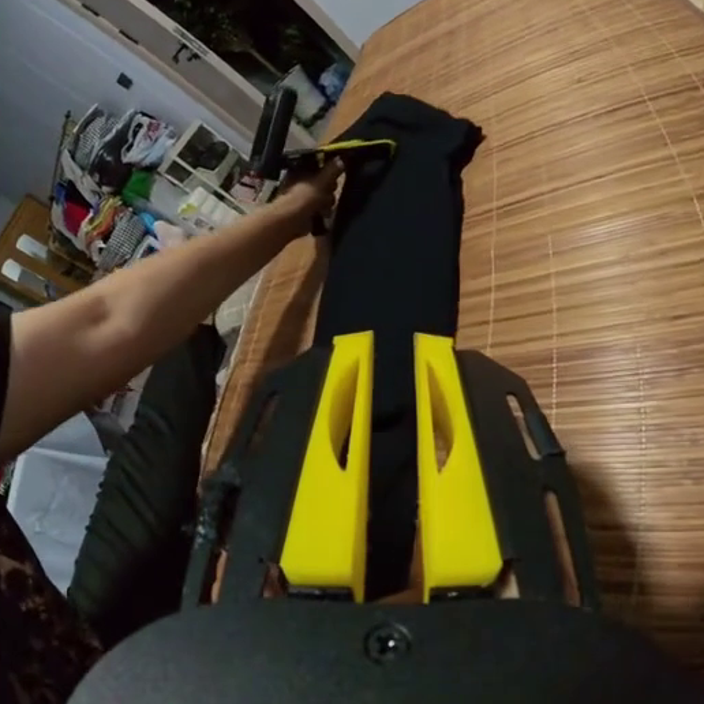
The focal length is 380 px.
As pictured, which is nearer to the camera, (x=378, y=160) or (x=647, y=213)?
(x=647, y=213)

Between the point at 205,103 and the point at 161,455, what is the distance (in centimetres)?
234.9

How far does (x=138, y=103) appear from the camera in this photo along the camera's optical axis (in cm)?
210.2

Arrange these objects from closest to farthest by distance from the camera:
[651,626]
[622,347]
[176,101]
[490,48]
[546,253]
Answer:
[651,626], [622,347], [546,253], [490,48], [176,101]

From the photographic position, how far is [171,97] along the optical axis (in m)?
2.043

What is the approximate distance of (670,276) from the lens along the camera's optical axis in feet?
0.728

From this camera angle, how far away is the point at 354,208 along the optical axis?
0.522 meters

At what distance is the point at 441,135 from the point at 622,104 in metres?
0.239

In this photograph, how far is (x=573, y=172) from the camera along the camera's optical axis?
31.9 centimetres

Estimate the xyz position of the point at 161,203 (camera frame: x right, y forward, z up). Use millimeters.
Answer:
(-1286, 2304, 974)

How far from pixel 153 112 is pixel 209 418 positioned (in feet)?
8.391

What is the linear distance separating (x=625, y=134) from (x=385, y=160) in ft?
1.079

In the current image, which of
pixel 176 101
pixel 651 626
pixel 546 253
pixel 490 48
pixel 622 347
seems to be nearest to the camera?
pixel 651 626

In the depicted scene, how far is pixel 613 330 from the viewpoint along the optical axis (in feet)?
0.801

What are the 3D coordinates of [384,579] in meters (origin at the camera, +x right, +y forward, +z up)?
(0.023, 0.288, -0.190)

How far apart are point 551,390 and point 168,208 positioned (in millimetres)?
2677

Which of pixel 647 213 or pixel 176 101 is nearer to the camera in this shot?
pixel 647 213

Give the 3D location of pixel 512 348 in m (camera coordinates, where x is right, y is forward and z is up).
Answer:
(0.133, 0.301, 0.003)

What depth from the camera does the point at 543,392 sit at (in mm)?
267

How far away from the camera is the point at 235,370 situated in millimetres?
624

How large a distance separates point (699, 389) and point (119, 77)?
3099mm

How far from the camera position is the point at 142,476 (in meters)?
0.560

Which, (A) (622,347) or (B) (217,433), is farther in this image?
(B) (217,433)
